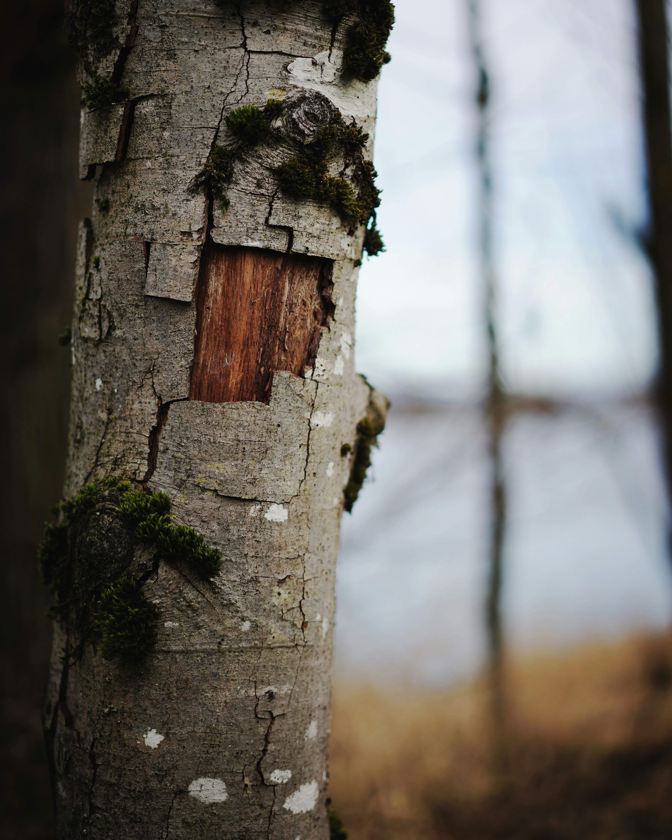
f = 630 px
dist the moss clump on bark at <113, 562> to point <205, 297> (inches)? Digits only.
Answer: 7.9
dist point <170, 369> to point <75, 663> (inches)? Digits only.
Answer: 9.2
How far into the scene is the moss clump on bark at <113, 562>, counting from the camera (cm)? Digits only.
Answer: 44.4
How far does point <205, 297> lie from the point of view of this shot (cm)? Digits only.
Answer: 45.9
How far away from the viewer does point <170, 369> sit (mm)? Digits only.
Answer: 453
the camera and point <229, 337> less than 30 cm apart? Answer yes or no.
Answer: no
